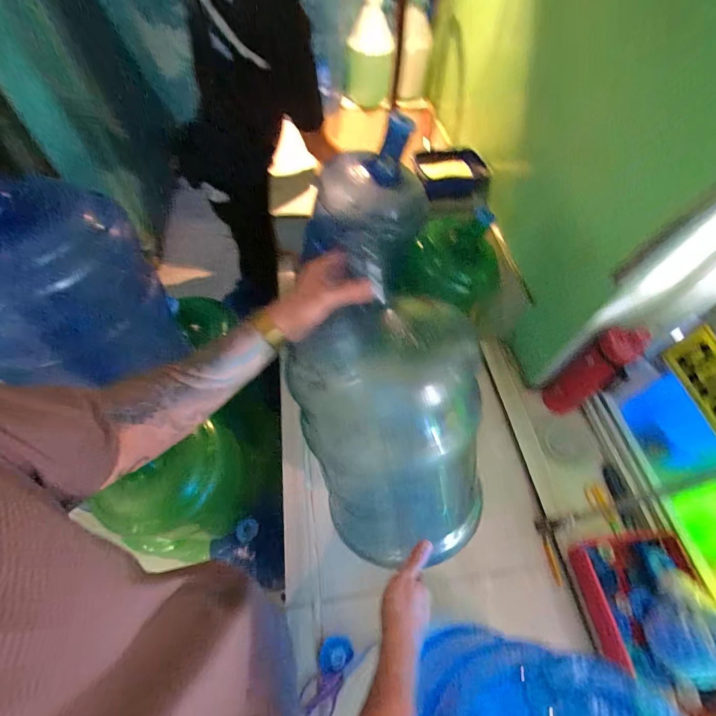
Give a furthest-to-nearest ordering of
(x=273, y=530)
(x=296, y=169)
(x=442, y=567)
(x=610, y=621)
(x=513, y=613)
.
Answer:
1. (x=296, y=169)
2. (x=273, y=530)
3. (x=442, y=567)
4. (x=513, y=613)
5. (x=610, y=621)

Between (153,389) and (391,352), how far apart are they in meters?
0.328

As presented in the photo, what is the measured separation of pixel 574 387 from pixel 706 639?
0.453 m

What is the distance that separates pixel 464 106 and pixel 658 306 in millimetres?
1192

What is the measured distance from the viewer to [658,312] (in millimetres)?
678

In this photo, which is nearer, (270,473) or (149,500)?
(149,500)

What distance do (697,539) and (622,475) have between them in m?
0.168

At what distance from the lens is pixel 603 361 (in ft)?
2.466

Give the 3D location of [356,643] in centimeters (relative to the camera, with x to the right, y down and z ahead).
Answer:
(-0.3, 49.0, 61.8)

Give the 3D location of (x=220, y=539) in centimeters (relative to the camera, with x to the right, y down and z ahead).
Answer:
(-33.0, 43.6, 86.6)

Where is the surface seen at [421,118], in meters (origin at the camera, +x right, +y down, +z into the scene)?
(0.226, -0.858, 1.289)

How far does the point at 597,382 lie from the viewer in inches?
30.62

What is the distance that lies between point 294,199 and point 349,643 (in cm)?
98.5

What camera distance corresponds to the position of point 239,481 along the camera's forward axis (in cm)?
88.9

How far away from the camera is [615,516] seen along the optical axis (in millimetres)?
724

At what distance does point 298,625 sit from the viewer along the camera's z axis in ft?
2.021

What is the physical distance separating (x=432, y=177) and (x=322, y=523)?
0.958 m

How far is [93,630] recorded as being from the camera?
7.93 inches

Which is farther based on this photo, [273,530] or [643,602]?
[273,530]

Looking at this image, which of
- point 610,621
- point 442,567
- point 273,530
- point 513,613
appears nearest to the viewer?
point 610,621

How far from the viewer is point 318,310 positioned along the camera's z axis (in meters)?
0.434

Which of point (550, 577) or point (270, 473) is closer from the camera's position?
point (550, 577)

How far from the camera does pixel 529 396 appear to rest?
2.895 feet
